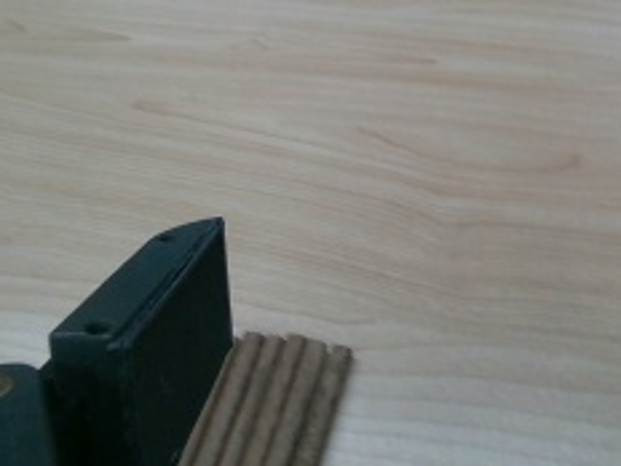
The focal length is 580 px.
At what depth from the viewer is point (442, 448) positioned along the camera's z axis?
6.79 inches

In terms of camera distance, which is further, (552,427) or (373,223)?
(373,223)

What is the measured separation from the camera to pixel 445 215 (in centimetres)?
22.7

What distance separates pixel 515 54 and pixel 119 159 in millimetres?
200

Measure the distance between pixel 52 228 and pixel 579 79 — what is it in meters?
0.248

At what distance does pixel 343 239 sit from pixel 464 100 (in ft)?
0.320

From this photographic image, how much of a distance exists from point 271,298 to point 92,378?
0.492 feet

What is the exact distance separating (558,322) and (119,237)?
0.173m

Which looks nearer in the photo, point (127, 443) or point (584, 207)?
point (127, 443)

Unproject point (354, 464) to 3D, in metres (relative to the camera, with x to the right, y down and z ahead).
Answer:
(0.014, 0.069, 0.175)

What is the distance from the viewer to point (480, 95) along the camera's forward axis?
10.61 inches

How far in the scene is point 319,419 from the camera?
0.180 m

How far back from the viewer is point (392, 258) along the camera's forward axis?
0.219 metres

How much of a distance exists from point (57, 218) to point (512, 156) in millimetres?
195

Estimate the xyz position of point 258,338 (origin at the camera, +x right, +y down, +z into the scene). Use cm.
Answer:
(-1.7, 3.5, 20.0)

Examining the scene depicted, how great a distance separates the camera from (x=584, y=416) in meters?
0.170

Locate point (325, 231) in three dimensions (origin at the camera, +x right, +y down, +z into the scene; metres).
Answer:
(0.007, -0.001, 0.232)

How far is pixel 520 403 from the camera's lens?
0.176 metres

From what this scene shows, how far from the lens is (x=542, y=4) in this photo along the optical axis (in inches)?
12.22

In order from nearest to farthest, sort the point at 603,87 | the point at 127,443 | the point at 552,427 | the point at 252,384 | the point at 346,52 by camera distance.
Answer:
the point at 127,443 → the point at 552,427 → the point at 252,384 → the point at 603,87 → the point at 346,52

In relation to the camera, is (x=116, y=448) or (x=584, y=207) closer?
(x=116, y=448)

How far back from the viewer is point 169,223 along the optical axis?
248 mm

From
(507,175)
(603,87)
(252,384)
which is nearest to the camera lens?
(252,384)
